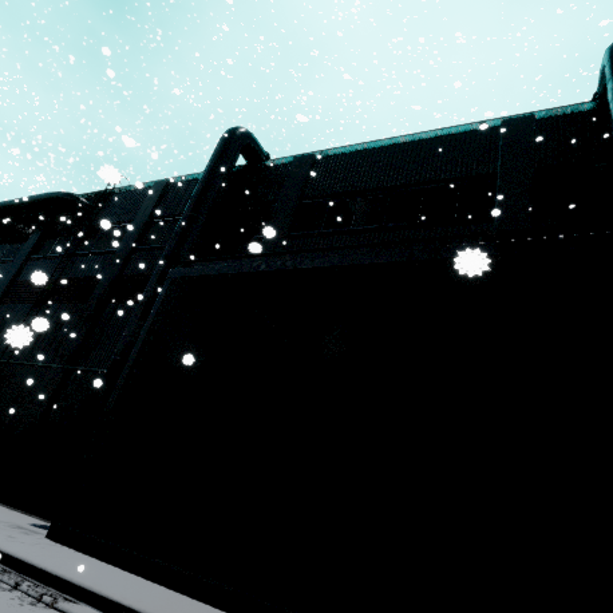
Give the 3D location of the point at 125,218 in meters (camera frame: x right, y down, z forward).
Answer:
(-8.83, -4.32, 21.53)

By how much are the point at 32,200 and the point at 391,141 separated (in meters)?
19.4

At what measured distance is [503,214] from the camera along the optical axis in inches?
478

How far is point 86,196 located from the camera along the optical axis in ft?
80.2

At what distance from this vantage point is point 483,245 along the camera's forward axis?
3.18 metres

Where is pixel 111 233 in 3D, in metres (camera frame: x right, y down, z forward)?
(-9.50, -3.61, 21.57)

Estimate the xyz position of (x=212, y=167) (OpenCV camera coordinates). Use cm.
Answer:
(-360, -538, 1691)

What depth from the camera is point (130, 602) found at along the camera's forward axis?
19.6ft

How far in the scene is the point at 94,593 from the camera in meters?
6.24

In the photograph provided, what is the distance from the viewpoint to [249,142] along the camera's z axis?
18594 mm

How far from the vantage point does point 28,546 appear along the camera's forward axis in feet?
27.1

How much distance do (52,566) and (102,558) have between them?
5.03 metres

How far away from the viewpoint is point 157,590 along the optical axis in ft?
24.0

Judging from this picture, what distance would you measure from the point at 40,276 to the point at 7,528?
8.72 m

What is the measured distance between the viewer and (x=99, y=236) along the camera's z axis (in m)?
21.9
